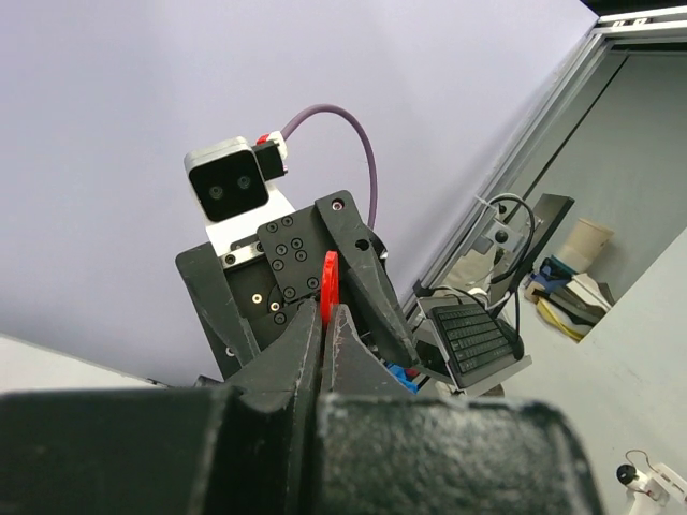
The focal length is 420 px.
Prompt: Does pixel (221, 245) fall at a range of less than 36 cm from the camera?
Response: Yes.

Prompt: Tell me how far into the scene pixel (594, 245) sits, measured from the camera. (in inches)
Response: 107.0 in or so.

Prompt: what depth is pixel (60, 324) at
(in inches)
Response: The depth is 30.3 in.

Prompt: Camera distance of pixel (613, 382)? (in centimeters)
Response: It's about 212.4 cm away.

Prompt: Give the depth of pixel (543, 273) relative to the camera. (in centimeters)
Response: Estimated at 289.3 cm.

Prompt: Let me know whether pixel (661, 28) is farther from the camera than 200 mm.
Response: Yes.

